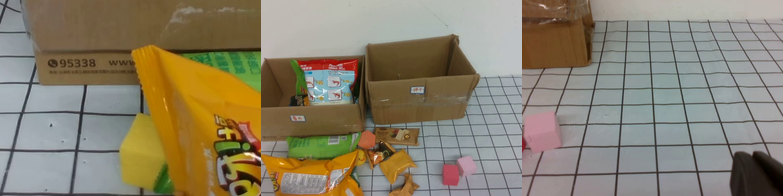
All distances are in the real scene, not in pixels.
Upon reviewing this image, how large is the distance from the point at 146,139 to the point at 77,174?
2.35 inches

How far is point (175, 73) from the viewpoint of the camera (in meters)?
0.249

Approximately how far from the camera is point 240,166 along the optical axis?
21.2cm

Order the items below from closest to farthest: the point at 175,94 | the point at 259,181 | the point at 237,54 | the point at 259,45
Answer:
1. the point at 259,181
2. the point at 175,94
3. the point at 237,54
4. the point at 259,45

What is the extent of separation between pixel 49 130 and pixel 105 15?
0.323 feet

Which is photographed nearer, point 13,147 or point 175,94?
point 175,94

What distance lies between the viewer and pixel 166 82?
257mm

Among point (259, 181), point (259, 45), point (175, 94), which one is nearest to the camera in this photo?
point (259, 181)

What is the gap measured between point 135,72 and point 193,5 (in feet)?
0.261

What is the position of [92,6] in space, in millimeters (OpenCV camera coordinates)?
(-28, -67, 359)

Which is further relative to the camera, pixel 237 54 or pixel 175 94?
pixel 237 54

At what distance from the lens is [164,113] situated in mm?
262

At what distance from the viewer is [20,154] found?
359 millimetres

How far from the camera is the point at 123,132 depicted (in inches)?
14.78

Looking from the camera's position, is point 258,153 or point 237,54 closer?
point 258,153

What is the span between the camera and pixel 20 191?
0.333 m

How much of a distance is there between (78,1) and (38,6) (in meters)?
0.030

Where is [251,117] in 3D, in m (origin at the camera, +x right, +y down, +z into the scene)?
(0.054, 0.009, 0.223)

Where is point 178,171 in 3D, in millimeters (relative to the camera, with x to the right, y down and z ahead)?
(25, 39, 257)

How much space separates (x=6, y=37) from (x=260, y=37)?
0.239 metres

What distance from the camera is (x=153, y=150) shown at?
313 mm

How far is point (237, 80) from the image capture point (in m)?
0.247

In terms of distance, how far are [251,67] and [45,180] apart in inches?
6.31
